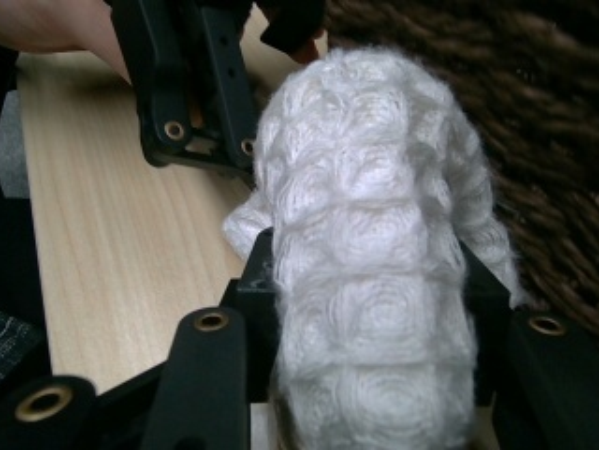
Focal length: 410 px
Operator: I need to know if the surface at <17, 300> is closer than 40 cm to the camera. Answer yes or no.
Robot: yes
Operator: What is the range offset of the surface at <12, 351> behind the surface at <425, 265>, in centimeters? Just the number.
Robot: 14.1
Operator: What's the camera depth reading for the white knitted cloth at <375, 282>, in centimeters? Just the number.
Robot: 6.1
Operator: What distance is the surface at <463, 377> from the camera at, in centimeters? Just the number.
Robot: 6.1
